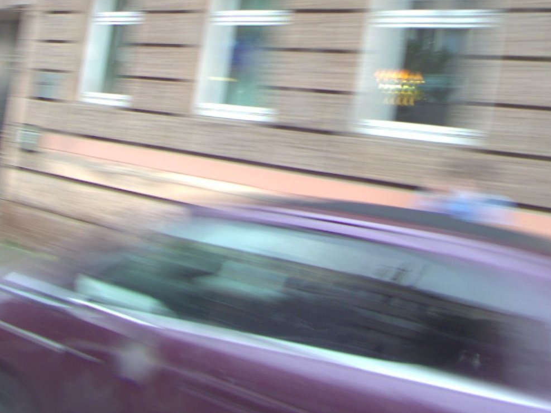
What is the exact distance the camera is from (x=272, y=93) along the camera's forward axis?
19.1ft

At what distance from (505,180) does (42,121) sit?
595 cm

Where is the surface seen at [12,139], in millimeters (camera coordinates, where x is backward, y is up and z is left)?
(-7604, 914, 3726)

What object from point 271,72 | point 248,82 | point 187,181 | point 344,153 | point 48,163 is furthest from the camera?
point 48,163

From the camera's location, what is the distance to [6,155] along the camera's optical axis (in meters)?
7.61

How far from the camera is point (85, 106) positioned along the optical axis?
7230 mm

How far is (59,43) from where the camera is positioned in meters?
7.46

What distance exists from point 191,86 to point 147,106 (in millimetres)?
638

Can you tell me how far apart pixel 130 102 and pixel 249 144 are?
6.06 ft

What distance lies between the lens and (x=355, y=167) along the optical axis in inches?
211

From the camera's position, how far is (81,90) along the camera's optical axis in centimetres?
760

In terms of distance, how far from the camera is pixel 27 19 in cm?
785

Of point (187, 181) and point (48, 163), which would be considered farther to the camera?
point (48, 163)

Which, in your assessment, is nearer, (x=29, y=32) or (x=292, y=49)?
(x=292, y=49)

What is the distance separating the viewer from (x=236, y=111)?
6519 millimetres

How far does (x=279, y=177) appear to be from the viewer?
18.9 ft

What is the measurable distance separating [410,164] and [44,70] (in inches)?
209

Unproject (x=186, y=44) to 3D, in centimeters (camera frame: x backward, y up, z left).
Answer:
(-635, 184, 105)

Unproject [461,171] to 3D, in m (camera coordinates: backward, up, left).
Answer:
(-4.61, 0.28, -1.53)

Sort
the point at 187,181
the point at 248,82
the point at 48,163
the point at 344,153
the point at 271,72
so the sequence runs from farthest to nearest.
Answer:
1. the point at 48,163
2. the point at 248,82
3. the point at 187,181
4. the point at 271,72
5. the point at 344,153

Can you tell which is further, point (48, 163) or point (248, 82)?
point (48, 163)

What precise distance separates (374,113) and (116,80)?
4.59 metres

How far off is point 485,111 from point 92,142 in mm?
4759
